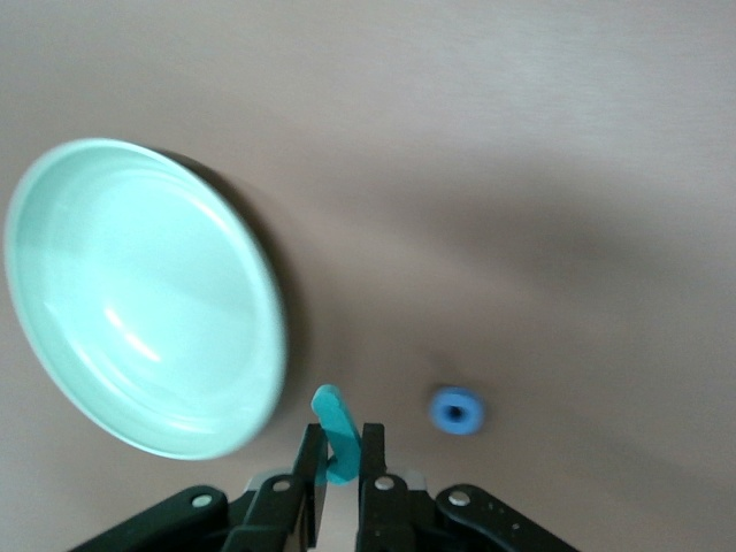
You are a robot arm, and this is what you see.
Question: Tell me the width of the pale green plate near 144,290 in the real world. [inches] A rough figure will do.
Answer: It measures about 8 inches.

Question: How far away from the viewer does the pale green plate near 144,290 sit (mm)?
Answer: About 285 millimetres from the camera.

